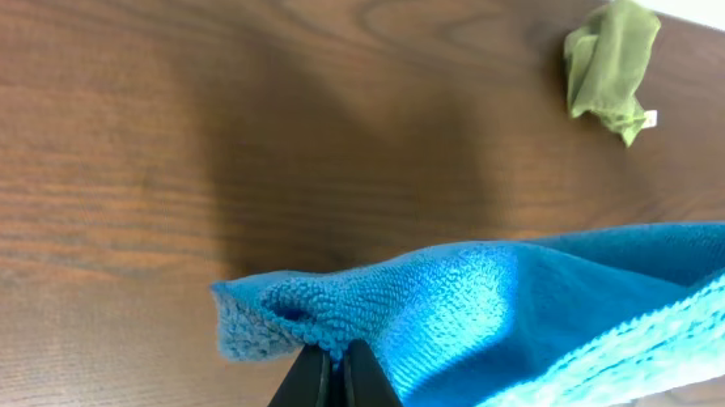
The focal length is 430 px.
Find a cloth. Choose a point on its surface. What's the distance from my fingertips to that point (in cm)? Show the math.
Where the fingertips would meet: pixel (329, 360), depth ≈ 9.5 cm
Cloth: pixel (610, 45), depth ≈ 52.1 cm
Ahead = object depth − fingertip depth = 52.1 − 9.5 = 42.6 cm
Right of the fingertips ≈ 34.4 cm
Down from the fingertips ≈ -23.8 cm
Total distance = √(ahead² + right² + down²) = √(42.6² + 34.4² + (-23.8)²) = 59.7 cm
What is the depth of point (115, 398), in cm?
29.6
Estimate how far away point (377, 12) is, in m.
0.444
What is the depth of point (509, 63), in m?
0.514
